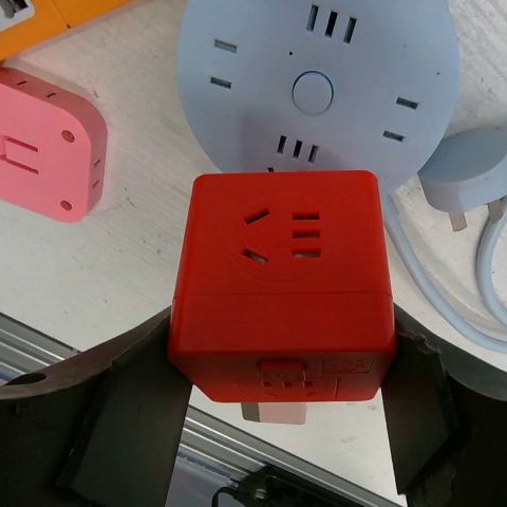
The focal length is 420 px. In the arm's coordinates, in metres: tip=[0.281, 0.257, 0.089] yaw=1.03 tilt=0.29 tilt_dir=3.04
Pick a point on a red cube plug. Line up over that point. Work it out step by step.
Red cube plug: pixel (283, 285)
Spot straight below the gripper: (289, 305)
Offset right in the image ≈ 0.004 m
Offset up in the image ≈ 0.030 m
Image right, in the arm's axes = (cos(yaw), sin(yaw)) = (cos(1.03), sin(1.03)) = (0.515, 0.857)
Image up, in the arm's axes = (-sin(yaw), cos(yaw)) = (-0.857, 0.515)
Move = offset right × image right + offset up × image up = 0.004 × (0.515, 0.857) + 0.030 × (-0.857, 0.515) = (-0.024, 0.019) m
Target = tip + move = (0.281, 0.257) + (-0.024, 0.019) = (0.257, 0.276) m
Length of the move = √((-0.024)² + 0.019²) = 0.031 m
Lined up before the move (within 0.02 m)? 0.031 ≥ 0.02, so no
